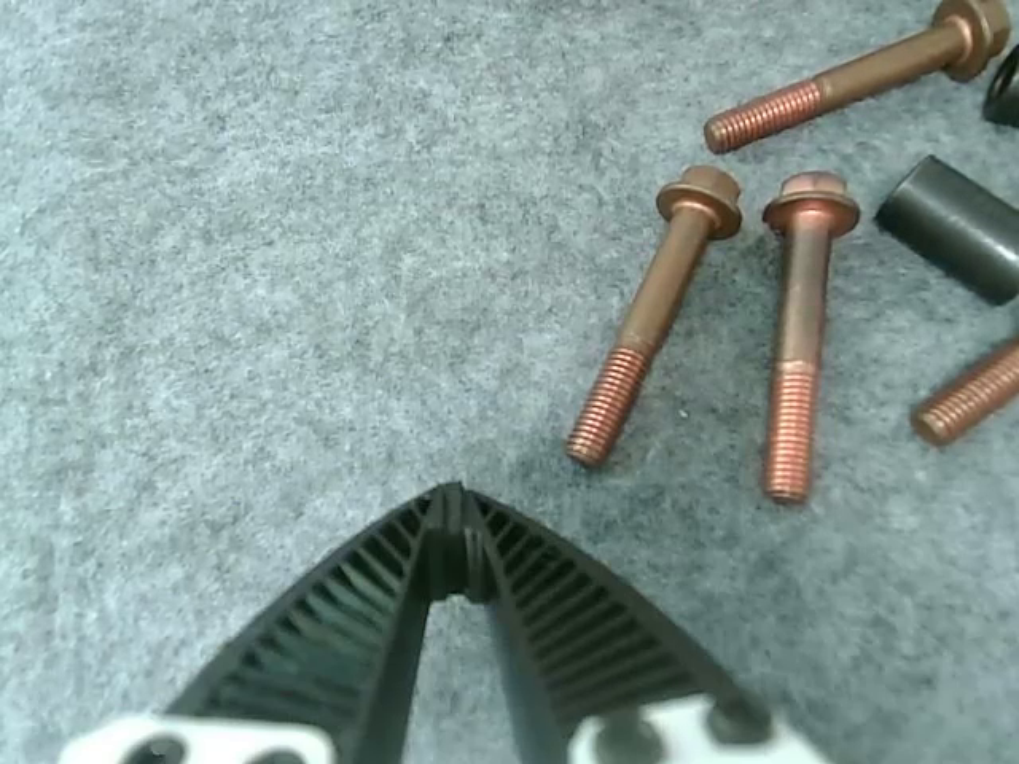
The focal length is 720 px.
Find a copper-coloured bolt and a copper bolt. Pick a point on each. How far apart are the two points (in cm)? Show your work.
Copper-coloured bolt: at (812, 210), depth ≈ 16.3 cm
Copper bolt: at (989, 382), depth ≈ 15.1 cm
Gap in the image plane ≈ 5.0 cm
Depth gap = 16.3 - 15.1 = 1.2 cm
Total distance = √(gap in the image plane² + depth gap²) = √(5.0² + 1.2²) = 5.1 cm
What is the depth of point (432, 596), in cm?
11.7
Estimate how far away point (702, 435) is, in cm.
16.2
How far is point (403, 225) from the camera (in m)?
0.189
